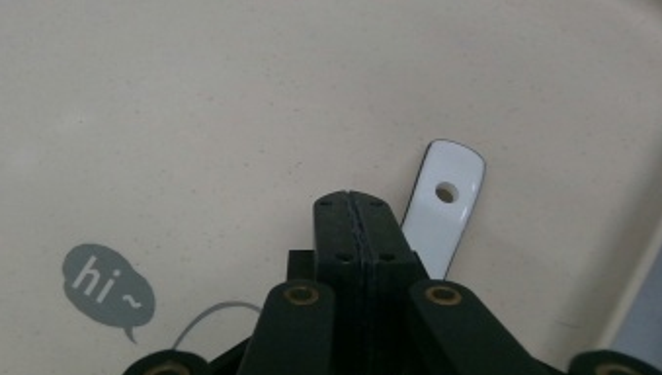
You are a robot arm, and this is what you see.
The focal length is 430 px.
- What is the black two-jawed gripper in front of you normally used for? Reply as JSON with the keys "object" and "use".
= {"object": "black two-jawed gripper", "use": "grasping and holding things"}
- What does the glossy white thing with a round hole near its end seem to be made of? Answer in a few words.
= Smooth, hard plastic
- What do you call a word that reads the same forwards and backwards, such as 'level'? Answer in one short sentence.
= It is called a palindrome.
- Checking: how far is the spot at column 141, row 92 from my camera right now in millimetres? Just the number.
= 137
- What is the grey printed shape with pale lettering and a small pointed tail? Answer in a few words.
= A speech bubble
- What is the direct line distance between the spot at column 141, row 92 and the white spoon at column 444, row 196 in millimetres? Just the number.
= 101
